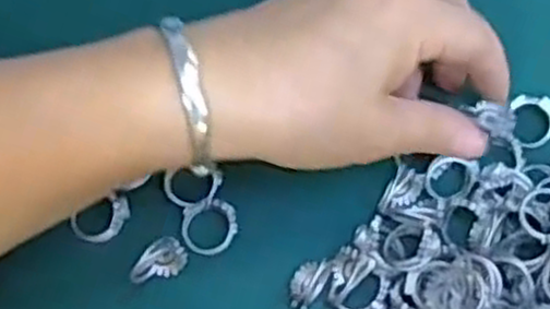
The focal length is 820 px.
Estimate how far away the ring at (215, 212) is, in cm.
31.7
